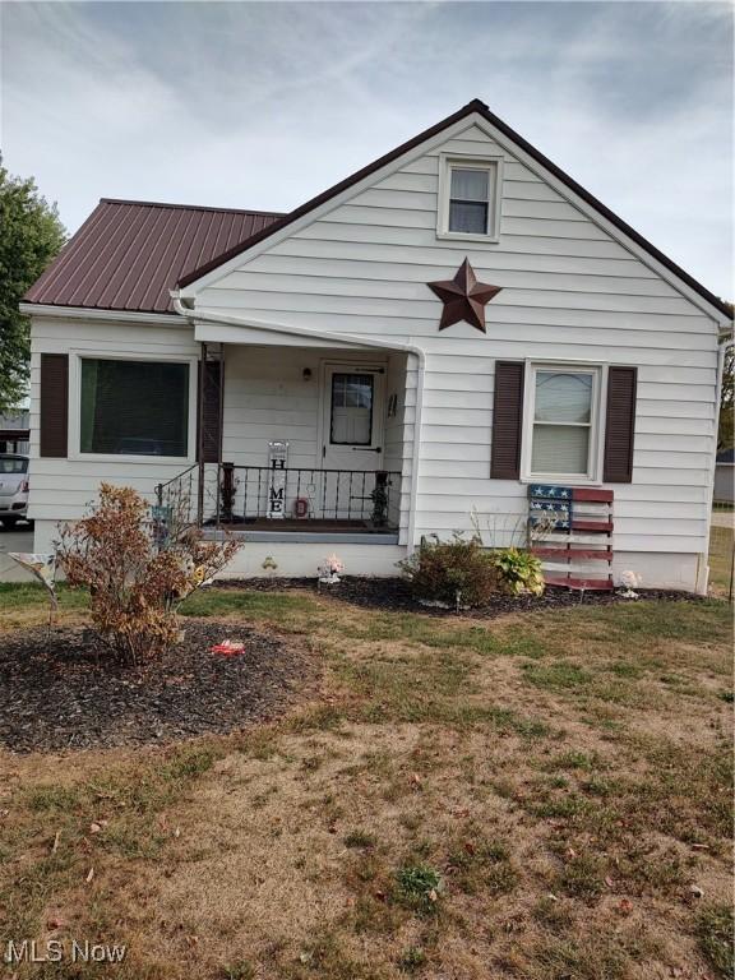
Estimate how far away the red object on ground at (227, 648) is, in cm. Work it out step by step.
Edges: (210, 648), (244, 648)
Real span ≈ 26.6 cm
Span in the image = 244 − 210 = 34 px
Focal length ≈ 630 px
Distance from the camera = focal length × real span ÷ span in the image = 630 × 26.6 ÷ 34 = 492.9 cm
